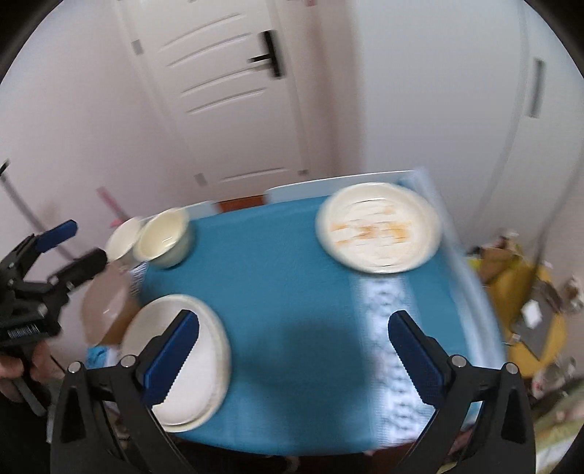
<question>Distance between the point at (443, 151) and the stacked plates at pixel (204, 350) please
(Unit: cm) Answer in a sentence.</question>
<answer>The distance from the point at (443, 151) to the stacked plates at pixel (204, 350) is 67.6 centimeters.</answer>
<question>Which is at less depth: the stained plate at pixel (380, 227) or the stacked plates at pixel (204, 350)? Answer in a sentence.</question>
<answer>In this photo, of the stained plate at pixel (380, 227) and the stacked plates at pixel (204, 350), the one closer to the camera is the stacked plates.</answer>
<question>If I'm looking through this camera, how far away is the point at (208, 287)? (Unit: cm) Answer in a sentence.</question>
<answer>From where the picture was taken, the point at (208, 287) is about 33.4 centimeters away.</answer>
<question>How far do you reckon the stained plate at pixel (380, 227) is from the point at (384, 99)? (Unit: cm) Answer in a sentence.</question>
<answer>Between the stained plate at pixel (380, 227) and the point at (384, 99), the distance is 29.6 centimeters.</answer>
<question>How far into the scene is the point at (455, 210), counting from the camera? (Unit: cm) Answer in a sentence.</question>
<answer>The point at (455, 210) is at a depth of 61.5 centimeters.</answer>
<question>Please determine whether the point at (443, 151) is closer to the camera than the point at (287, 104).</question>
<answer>Yep.</answer>
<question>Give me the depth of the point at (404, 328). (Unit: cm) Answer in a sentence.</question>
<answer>The camera is separated from the point at (404, 328) by 8.5 centimeters.</answer>
